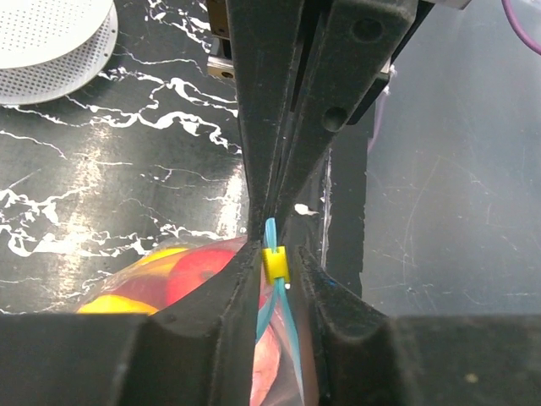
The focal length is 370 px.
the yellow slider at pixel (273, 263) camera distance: 5.5 inches
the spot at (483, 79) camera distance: 23.4 inches
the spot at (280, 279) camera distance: 5.5 inches
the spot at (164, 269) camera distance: 10.7 inches
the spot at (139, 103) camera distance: 15.4 inches
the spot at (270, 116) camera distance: 5.0 inches
